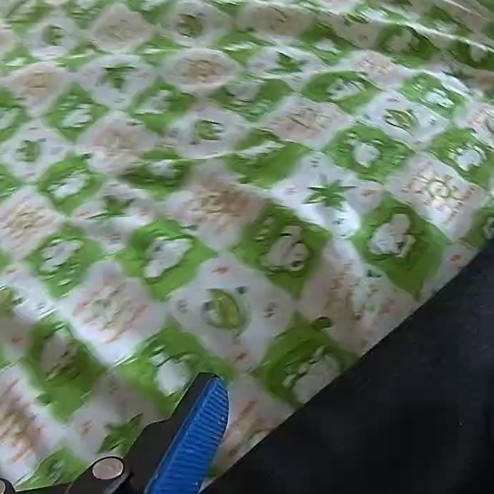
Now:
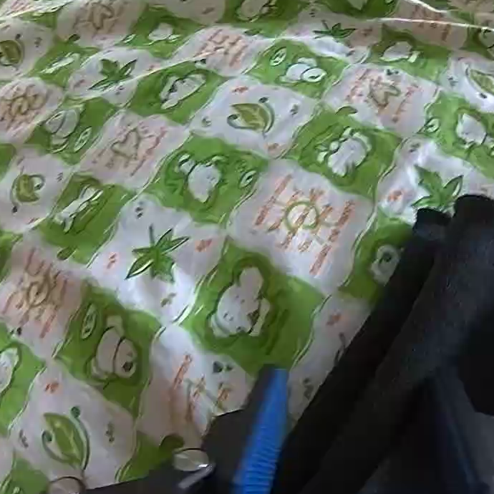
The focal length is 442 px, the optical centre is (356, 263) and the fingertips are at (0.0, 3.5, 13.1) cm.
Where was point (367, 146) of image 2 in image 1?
[483, 156]
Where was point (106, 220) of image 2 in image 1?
[286, 164]
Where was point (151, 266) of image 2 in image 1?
[325, 199]
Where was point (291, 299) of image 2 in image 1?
[429, 238]
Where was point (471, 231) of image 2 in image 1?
out of view
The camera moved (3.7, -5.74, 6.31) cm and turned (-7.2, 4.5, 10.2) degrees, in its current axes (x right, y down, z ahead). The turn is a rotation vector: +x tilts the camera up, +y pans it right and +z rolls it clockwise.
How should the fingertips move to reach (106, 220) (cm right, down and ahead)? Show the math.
Match in image 1: (286, 164)
Lens distortion: too large to triangulate
Depth ≈ 16.7 cm
Right of the camera ≈ -10.7 cm
Down from the camera ≈ -1.8 cm
From the fingertips = (right, down, depth) − fingertips = (-10.7, -1.8, 16.7) − (0.0, 3.5, 13.1) = (-10.7, -5.3, 3.6) cm
Between the fingers? no
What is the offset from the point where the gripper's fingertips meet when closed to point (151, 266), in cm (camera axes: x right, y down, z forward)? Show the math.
Match in image 1: (325, 199)
Lens distortion: too large to triangulate
Depth ≈ 15.7 cm
Right of the camera ≈ -7.9 cm
Down from the camera ≈ 0.1 cm
From the fingertips = (right, down, depth) − fingertips = (-7.9, 0.1, 15.7) − (0.0, 3.5, 13.1) = (-7.9, -3.4, 2.6) cm
Between the fingers? no
